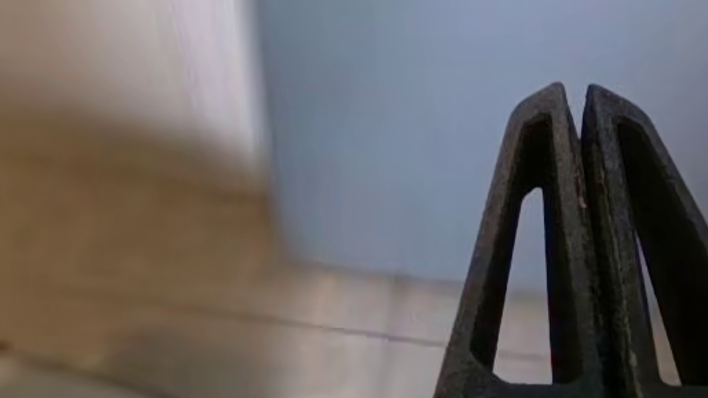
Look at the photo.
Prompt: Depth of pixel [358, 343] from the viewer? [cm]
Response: I'd say 102.4 centimetres.

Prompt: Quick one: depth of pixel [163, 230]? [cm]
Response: Somewhere near 109.1 centimetres.

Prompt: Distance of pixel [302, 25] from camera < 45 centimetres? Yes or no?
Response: no

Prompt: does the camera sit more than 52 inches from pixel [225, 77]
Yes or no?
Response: no

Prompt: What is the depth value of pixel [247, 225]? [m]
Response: I'd estimate 1.082 metres.

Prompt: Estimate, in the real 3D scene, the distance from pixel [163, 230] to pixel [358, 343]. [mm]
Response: approx 267 millimetres

